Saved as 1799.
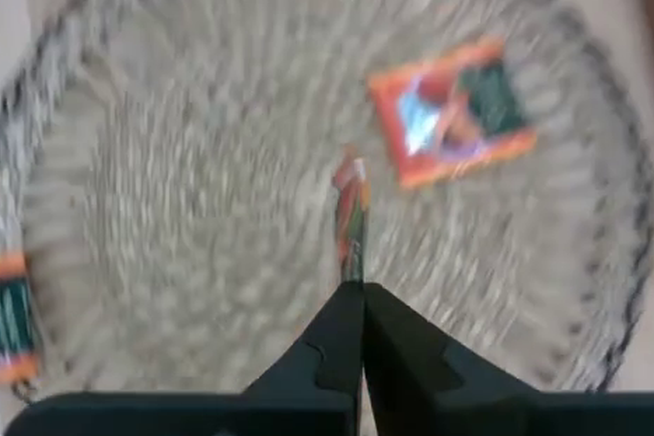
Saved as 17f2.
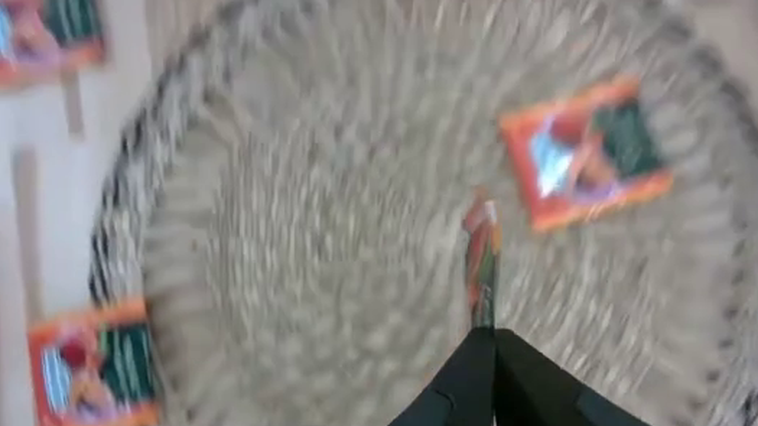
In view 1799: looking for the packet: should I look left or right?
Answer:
Right
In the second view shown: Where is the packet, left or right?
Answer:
Right
